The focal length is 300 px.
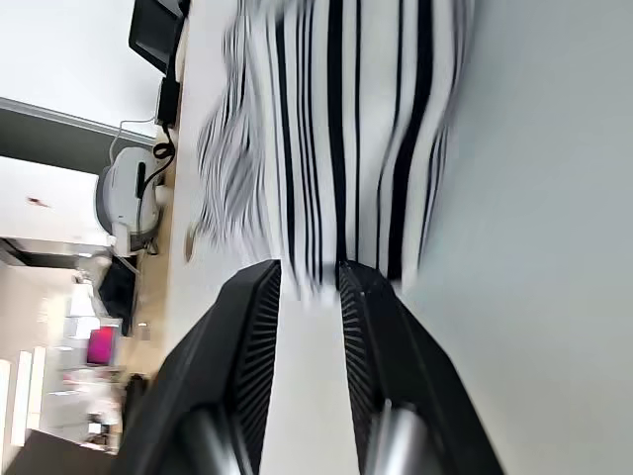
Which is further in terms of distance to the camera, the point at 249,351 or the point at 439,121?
the point at 439,121

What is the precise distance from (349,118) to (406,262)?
50 millimetres

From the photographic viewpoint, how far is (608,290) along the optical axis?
0.236 feet

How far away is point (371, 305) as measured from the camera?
6.7 cm

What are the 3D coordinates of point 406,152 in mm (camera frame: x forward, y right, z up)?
(93, 28, 31)

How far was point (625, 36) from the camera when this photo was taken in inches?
2.84

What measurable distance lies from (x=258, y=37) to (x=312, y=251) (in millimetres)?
73

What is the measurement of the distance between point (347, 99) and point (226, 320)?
75 mm

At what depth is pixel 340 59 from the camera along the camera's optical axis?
9.2 centimetres

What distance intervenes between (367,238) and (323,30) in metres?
0.07

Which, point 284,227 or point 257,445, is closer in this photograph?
point 257,445

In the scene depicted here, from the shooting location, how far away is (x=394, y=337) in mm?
61

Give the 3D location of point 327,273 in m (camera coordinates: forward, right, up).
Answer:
(0.107, 0.004, -0.007)

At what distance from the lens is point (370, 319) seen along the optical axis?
0.209ft

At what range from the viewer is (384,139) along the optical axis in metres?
0.09

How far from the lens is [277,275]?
3.44 inches

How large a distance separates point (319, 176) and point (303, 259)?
3.0 centimetres

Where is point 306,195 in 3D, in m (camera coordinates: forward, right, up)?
(0.102, -0.004, 0.020)

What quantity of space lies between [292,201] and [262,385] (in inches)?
2.37

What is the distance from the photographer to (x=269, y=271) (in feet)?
0.27

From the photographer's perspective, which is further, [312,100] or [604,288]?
[312,100]
